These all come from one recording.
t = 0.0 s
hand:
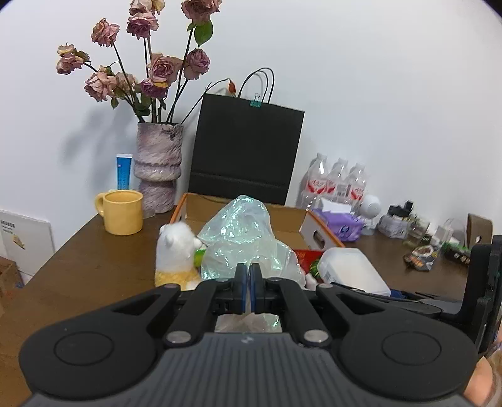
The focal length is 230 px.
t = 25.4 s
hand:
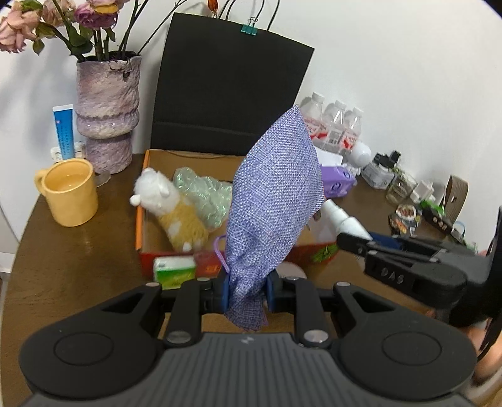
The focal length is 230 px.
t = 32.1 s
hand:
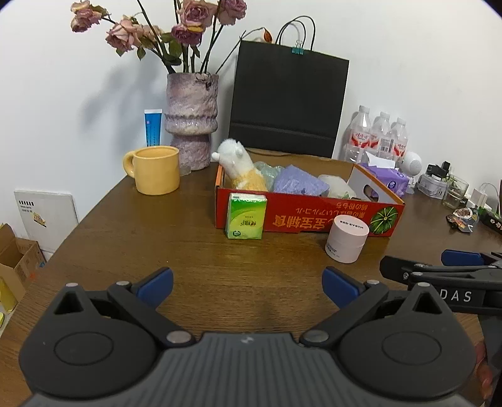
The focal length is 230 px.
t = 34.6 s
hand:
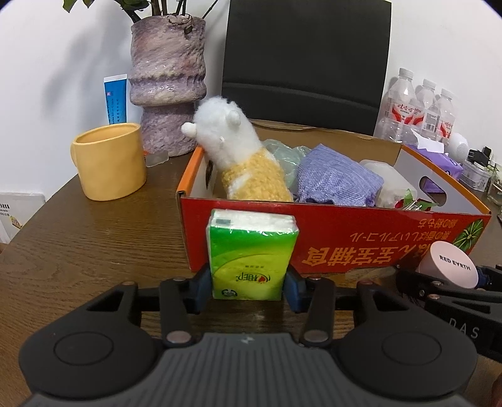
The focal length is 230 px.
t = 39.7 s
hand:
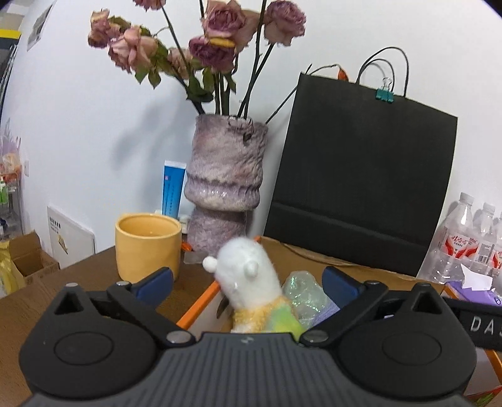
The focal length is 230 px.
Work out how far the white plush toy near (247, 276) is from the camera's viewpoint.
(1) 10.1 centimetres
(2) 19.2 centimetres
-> (2) 19.2 centimetres
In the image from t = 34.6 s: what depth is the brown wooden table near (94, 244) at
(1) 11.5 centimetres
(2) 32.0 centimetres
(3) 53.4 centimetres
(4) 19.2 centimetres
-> (4) 19.2 centimetres
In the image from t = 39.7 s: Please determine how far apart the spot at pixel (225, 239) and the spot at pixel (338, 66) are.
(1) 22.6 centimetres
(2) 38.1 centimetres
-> (2) 38.1 centimetres
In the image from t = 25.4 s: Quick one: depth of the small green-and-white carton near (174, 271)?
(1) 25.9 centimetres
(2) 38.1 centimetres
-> (1) 25.9 centimetres
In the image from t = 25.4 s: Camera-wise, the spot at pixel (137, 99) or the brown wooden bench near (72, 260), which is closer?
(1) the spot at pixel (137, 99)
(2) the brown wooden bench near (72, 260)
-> (2) the brown wooden bench near (72, 260)
